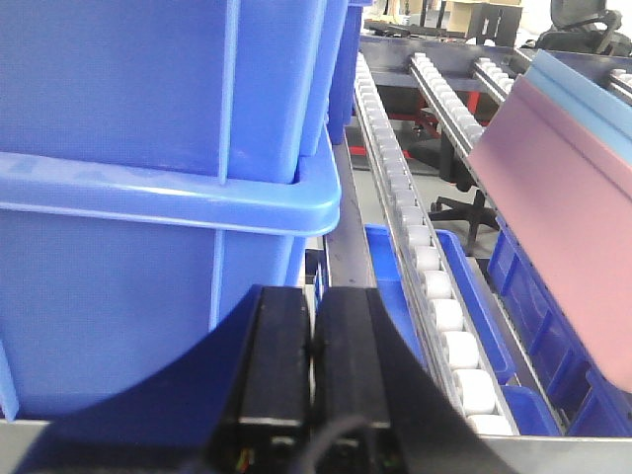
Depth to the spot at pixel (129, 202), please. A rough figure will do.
20 cm
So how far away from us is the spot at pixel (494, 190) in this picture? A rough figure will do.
55 cm
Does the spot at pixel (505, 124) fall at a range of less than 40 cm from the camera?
No
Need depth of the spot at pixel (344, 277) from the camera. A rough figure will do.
41 cm
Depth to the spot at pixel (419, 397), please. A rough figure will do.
8 cm
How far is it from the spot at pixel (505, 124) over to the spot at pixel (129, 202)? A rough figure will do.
49 cm
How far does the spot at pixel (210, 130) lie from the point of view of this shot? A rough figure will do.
20 cm
